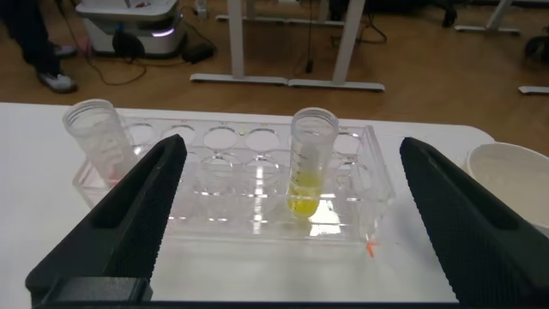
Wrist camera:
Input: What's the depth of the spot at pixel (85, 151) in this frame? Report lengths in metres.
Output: 0.189 metres
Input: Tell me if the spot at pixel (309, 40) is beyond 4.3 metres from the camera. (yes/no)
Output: no
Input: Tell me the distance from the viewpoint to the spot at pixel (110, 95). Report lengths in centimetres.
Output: 156.8 centimetres
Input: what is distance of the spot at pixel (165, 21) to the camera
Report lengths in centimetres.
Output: 176.4 centimetres
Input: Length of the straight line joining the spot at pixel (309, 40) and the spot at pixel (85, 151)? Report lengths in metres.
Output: 2.154 metres
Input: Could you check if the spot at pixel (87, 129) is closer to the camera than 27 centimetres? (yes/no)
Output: yes
